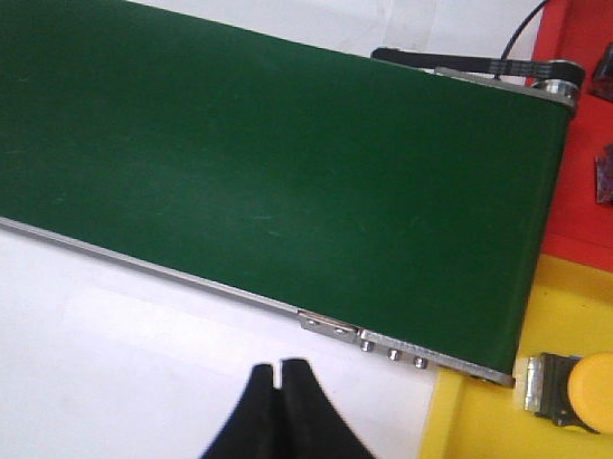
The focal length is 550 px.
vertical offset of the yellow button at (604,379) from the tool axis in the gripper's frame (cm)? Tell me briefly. The gripper should go 7.2 cm down.
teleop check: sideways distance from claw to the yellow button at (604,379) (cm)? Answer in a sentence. For the fingers to line up with the yellow button at (604,379), the hand should shift 14.9 cm to the right.
